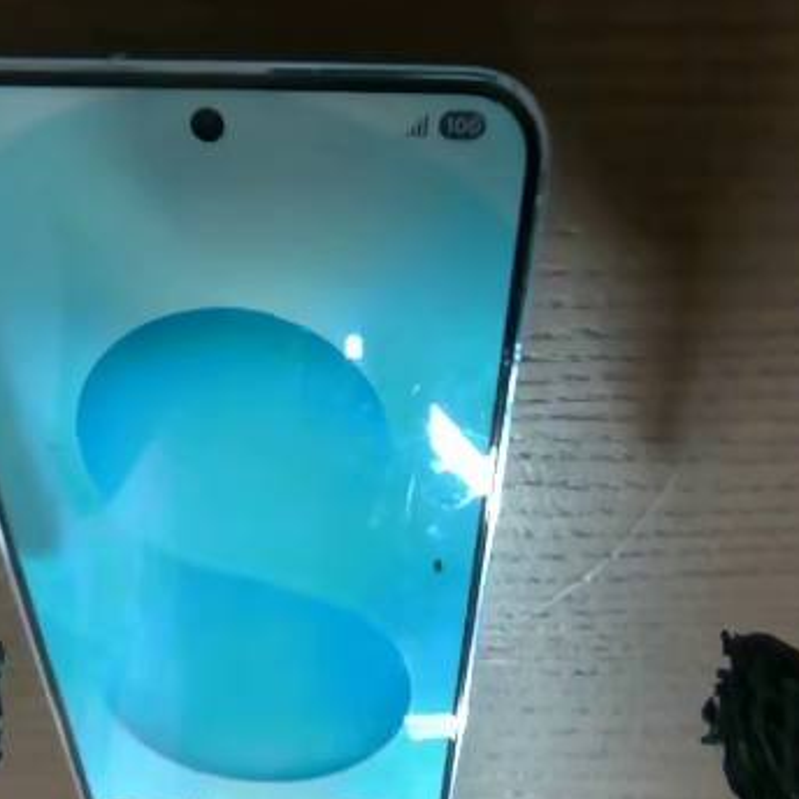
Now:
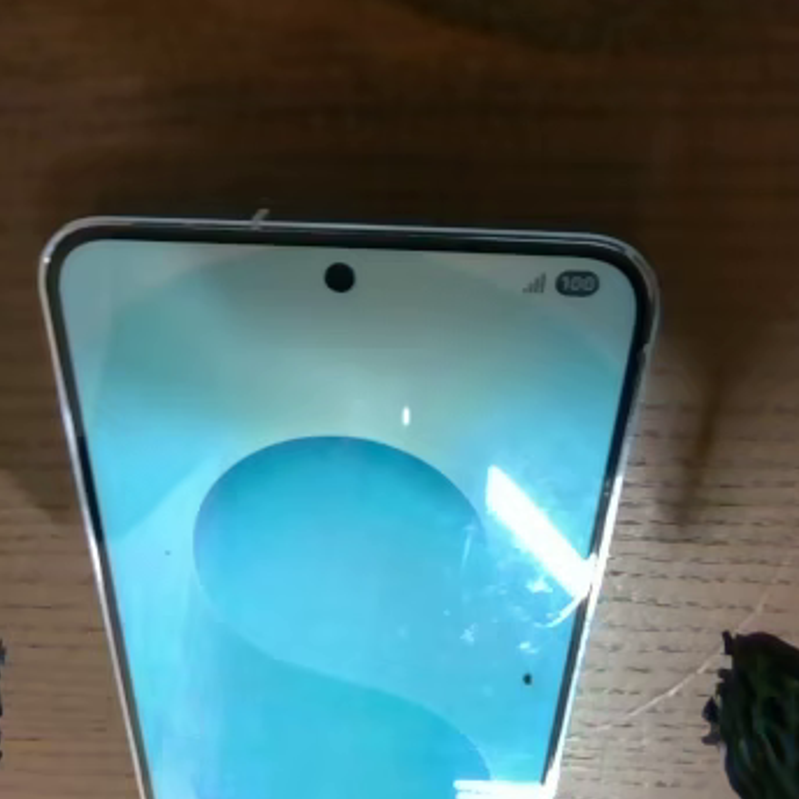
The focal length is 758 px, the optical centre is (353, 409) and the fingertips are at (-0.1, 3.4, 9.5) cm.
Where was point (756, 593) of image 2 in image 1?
[665, 472]
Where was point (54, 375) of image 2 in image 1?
out of view
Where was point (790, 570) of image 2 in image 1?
[700, 446]
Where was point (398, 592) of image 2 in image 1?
[300, 480]
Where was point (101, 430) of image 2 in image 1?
out of view
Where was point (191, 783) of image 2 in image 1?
[105, 699]
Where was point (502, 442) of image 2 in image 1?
[393, 310]
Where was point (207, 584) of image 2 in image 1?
[99, 480]
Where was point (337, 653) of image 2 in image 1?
[243, 551]
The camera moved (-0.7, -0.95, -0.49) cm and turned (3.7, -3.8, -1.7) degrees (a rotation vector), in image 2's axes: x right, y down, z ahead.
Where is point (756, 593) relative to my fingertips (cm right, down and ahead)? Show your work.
Same point in image 1: (665, 472)
Lens distortion: small
Corrected for the turn = (665, 472) rotated by (-3.7, 3.8, 1.7) degrees = (726, 535)
Parallax in y = 535 − 593 = -58 px
Pixels from centre = 535 − 409 = 126 px
Depth = (focal length × move down − pixels from centre × move ahead) ÷ parallax = (758 × (-0.95) − 126 × (-0.49)) ÷ (-58) = (-720.1 − (-61.74)) ÷ (-58) = -658.36 ÷ (-58) = 11.4 cm
Right of the camera = (x − centre x) × depth ÷ focal length = (756 − 353) × 11.4 ÷ 758 = 6.1 cm
Down from the camera = (y − centre y) × depth ÷ focal length = (593 − 409) × 11.4 ÷ 758 = 2.8 cm
From the fingertips = (right, down, depth) − fingertips = (6.1, 2.8, 11.4) − (-0.1, 3.4, 9.5) = (6.2, -0.6, 1.9) cm
Between the fingers? no
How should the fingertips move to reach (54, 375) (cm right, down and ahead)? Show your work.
Same point in image 1: out of view, so can't triangulate
Depth by eye ≈ 9.9 cm
Right of the camera = (x − centre x) × depth ÷ focal length = (54 − 353) × 9.9 ÷ 758 = -3.9 cm
Down from the camera = (y − centre y) × depth ÷ focal length = (375 − 409) × 9.9 ÷ 758 = -0.4 cm
From the fingertips = (right, down, depth) − fingertips = (-3.9, -0.4, 9.9) − (-0.1, 3.4, 9.5) = (-3.8, -3.8, 0.4) cm
Between the fingers? no
